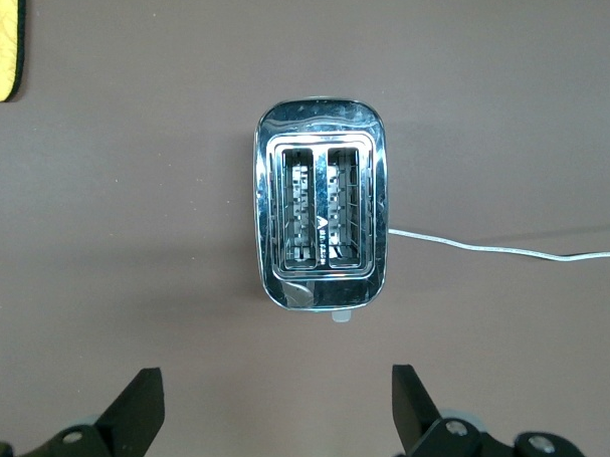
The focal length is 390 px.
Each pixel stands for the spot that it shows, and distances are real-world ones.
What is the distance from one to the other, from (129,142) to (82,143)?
7.4cm

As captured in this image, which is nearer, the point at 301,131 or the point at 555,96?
the point at 301,131

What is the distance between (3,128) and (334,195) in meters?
0.541

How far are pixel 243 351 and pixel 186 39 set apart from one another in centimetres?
50.2

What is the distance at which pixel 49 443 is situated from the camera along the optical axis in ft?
0.333

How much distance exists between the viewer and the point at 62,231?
62.2cm

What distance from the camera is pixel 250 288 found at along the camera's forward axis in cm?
63.1

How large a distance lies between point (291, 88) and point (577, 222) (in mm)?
503

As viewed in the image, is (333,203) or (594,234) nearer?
(333,203)

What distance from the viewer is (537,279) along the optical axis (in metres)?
0.630

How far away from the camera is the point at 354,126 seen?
43.0cm

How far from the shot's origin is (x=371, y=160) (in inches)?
17.26

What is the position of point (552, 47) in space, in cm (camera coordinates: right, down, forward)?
(38.0, -27.8, 59.5)

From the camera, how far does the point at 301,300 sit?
1.475 feet

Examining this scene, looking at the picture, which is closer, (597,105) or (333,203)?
(333,203)

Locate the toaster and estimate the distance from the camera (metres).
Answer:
[323, 219], 0.458 metres

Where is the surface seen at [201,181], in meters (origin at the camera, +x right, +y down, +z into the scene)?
(-0.164, -0.075, 0.615)

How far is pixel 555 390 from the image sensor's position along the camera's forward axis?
648 millimetres
